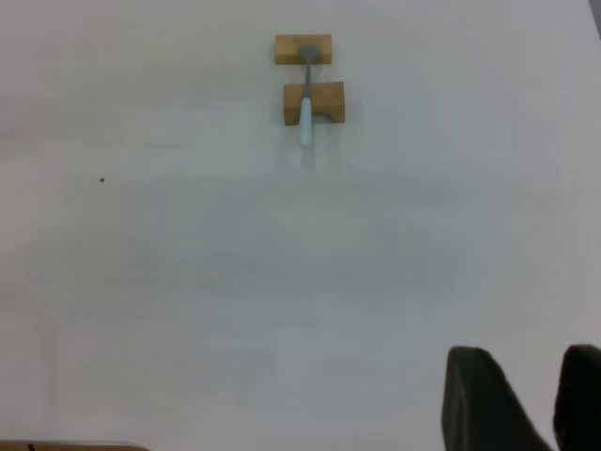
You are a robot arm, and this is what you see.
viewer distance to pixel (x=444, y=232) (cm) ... 51.7
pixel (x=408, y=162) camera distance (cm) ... 55.5
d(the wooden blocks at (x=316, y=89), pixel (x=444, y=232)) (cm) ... 18.8
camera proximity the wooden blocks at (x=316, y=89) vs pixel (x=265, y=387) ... pixel (x=265, y=387)
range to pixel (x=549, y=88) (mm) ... 592
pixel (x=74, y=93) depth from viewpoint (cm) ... 61.2
